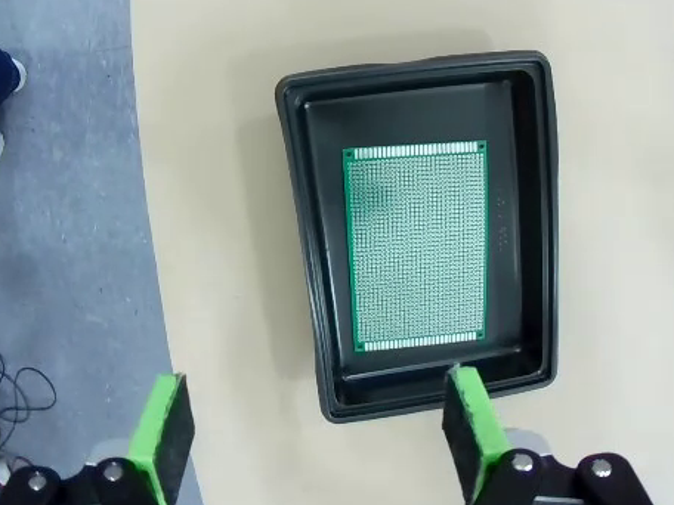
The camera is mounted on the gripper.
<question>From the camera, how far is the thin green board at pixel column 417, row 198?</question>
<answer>28.6 centimeters.</answer>
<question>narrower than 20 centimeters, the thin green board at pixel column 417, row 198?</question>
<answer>Yes.</answer>
